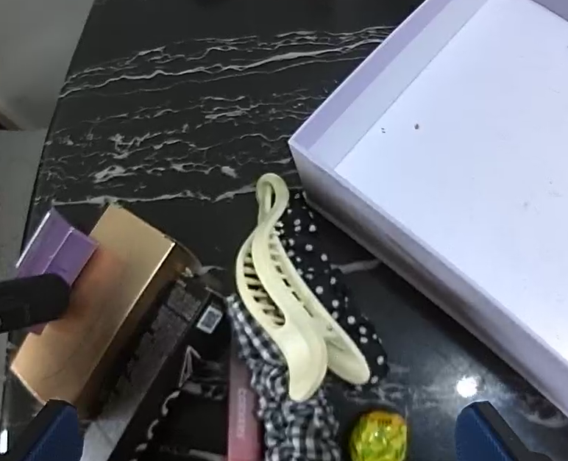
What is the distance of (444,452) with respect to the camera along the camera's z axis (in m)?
0.176

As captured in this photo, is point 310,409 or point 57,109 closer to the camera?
point 310,409

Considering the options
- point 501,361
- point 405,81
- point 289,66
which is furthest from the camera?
point 289,66

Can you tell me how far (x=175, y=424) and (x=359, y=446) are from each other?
0.092 meters

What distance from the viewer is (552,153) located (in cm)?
21.0

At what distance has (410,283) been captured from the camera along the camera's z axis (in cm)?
20.6

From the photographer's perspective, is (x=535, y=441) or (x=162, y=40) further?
(x=162, y=40)

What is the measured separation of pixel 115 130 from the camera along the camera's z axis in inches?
10.63

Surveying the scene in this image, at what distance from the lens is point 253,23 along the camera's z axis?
280mm

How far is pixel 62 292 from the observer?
6.27 inches

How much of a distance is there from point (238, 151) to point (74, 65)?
166mm

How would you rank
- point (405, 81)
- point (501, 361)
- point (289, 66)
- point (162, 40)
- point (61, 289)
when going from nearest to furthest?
point (61, 289), point (501, 361), point (405, 81), point (289, 66), point (162, 40)

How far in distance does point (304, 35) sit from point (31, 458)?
0.266m

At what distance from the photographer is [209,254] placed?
0.229m

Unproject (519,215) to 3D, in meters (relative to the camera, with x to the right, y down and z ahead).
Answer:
(0.116, -0.009, 0.203)

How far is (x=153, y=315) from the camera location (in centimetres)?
19.7

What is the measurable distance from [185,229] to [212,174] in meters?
0.033

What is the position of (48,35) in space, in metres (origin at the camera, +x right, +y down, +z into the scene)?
(-0.346, -0.299, 0.567)

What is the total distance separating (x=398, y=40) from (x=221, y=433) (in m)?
0.202

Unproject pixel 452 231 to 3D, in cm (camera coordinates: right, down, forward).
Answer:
(8.0, 0.0, 20.7)

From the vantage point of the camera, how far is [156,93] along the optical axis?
0.273 m

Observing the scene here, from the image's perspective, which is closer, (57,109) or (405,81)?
(405,81)

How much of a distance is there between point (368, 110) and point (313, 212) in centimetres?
5.8
